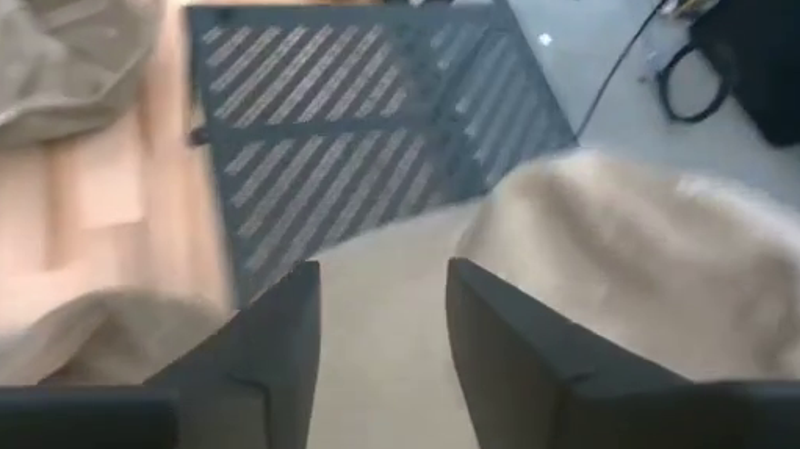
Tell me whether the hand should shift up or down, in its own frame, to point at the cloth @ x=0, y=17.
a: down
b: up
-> b
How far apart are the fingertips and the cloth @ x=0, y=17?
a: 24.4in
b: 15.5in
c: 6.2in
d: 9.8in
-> b
